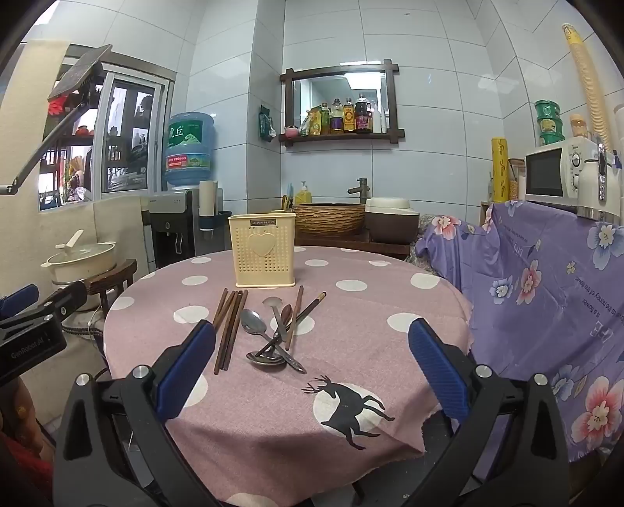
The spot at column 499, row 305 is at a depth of 0.721 m.
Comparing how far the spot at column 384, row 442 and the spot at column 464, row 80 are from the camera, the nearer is the spot at column 384, row 442.
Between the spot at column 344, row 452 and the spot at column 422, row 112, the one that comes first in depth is the spot at column 344, row 452.
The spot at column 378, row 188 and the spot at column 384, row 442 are 1.359 m apart.
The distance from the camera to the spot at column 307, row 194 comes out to 1.449 m.
